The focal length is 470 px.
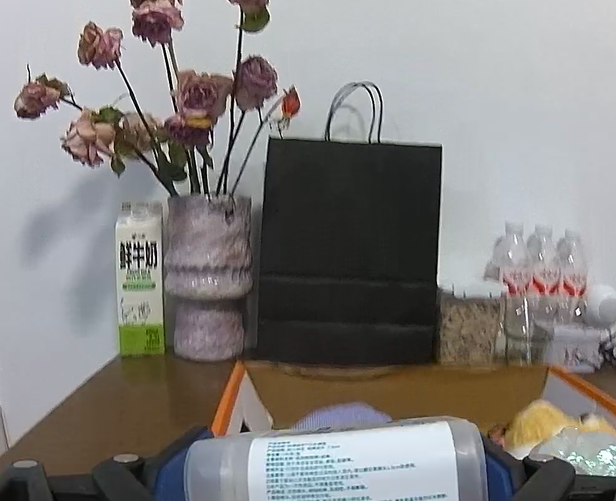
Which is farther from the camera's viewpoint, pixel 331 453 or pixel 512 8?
pixel 512 8

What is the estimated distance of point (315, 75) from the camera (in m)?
0.759

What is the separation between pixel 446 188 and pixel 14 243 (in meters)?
0.807

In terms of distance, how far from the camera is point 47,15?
747 millimetres

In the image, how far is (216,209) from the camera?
0.650 meters

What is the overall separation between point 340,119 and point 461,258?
1.029ft

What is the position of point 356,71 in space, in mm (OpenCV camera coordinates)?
(79, -309, 757)

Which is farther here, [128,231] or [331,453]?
[128,231]

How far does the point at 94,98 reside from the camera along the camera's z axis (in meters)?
0.760

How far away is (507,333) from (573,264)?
0.211 m

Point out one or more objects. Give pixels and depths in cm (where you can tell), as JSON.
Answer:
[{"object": "clear bottle", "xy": [333, 489]}, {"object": "vase", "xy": [209, 277], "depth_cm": 65.6}, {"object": "red box", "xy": [614, 414], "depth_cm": 32.2}, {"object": "black paper bag", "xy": [349, 252], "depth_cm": 66.6}, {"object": "plain white wall", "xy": [589, 90], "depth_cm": 75.3}, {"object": "bench", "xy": [140, 395], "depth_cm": 52.6}]

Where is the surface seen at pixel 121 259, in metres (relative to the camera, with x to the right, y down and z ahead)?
(-0.284, 0.008, 0.674)

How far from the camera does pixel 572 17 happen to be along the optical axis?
2.436 feet

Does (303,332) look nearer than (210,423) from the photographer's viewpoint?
No

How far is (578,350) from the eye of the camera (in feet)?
2.125

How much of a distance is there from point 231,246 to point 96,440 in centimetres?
33.9

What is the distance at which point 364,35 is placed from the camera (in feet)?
2.468

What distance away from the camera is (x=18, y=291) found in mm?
786
